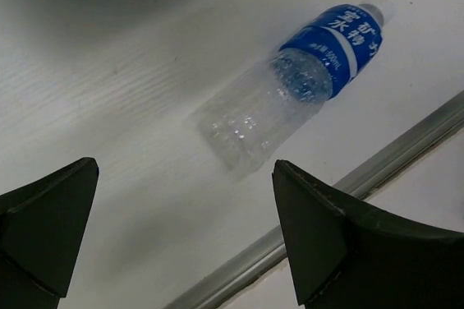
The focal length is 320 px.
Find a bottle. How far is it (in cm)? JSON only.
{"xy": [256, 112], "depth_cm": 29.8}
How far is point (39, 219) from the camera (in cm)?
9.7
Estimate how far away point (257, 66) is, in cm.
29.6
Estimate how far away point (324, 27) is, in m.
0.259
